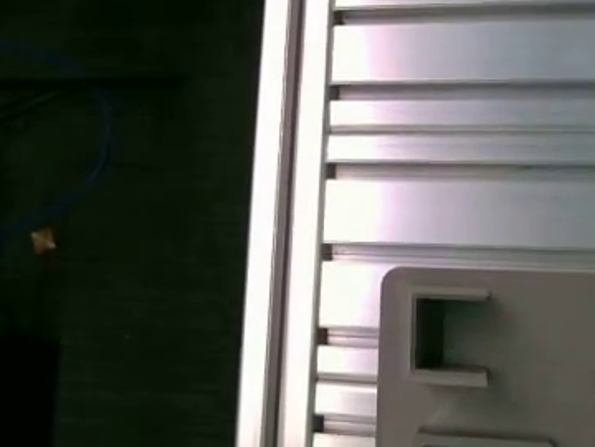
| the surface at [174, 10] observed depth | 45 inches |
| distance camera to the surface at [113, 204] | 45 inches |
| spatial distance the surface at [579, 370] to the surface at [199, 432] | 36 inches |
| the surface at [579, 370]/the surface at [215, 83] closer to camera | the surface at [579, 370] |
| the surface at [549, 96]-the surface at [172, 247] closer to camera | the surface at [549, 96] |
